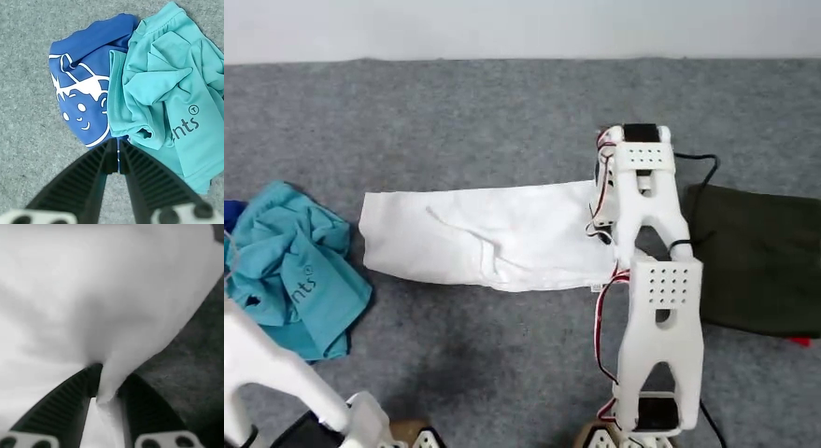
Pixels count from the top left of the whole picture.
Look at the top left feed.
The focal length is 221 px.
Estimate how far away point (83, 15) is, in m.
0.340
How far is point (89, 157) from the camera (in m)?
0.111
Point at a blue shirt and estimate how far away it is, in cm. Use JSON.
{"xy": [79, 96], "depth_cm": 26.5}
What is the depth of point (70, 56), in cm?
26.0
